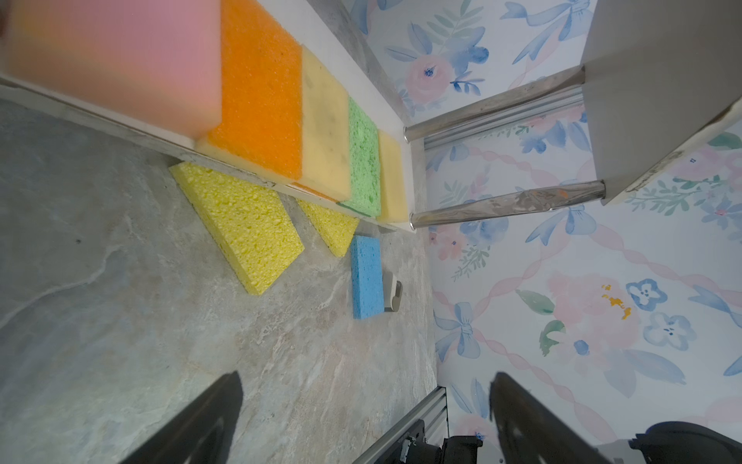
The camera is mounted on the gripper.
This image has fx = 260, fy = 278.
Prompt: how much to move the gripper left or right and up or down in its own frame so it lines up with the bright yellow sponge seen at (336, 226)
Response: 4.0 cm left, 6.1 cm down.

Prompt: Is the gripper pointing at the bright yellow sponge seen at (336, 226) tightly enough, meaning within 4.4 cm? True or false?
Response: False.

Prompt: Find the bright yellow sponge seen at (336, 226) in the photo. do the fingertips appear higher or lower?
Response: Lower.

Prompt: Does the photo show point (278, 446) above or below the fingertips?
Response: Below.

